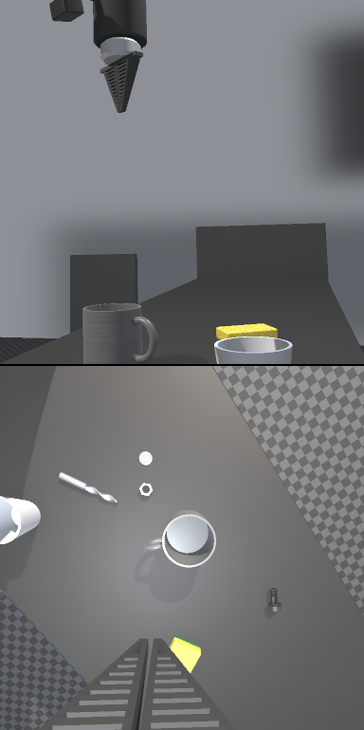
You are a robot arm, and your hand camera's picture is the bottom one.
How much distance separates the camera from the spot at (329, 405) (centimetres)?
124.8 centimetres
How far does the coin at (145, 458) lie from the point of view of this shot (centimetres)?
44.0 centimetres
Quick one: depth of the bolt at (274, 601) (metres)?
0.480 metres
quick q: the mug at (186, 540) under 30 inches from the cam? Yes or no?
yes
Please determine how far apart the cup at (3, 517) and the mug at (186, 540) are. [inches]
11.8 inches
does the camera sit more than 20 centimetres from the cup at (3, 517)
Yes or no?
yes
